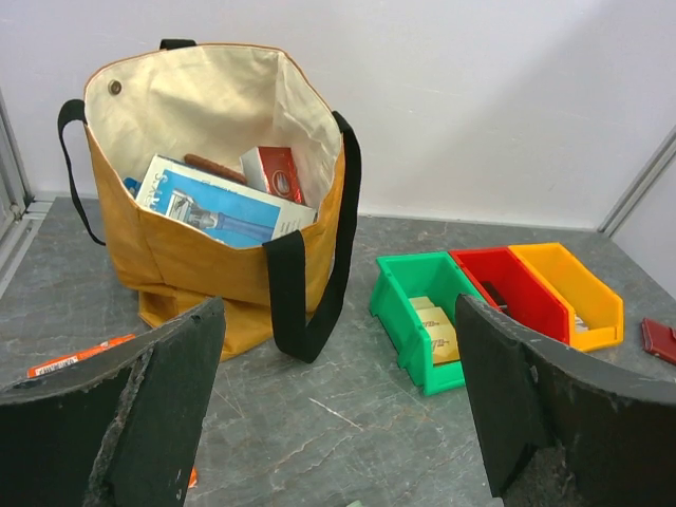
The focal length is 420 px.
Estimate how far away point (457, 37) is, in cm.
63.8
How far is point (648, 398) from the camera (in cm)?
5.9
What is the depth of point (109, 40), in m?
0.545
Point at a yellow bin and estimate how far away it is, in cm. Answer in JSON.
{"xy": [585, 296], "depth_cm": 66.0}
